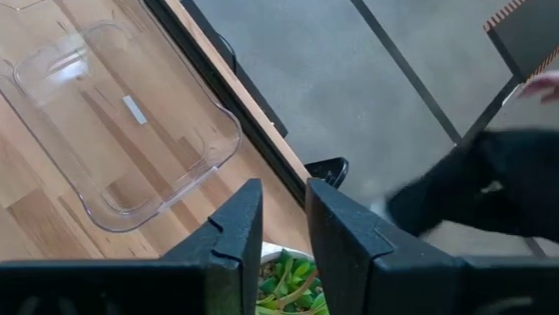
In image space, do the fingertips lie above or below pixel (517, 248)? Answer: above
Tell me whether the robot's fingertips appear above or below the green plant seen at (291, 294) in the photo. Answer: above
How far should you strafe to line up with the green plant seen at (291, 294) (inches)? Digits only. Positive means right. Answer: 0.8
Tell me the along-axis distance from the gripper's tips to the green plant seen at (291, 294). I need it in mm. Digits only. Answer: 124
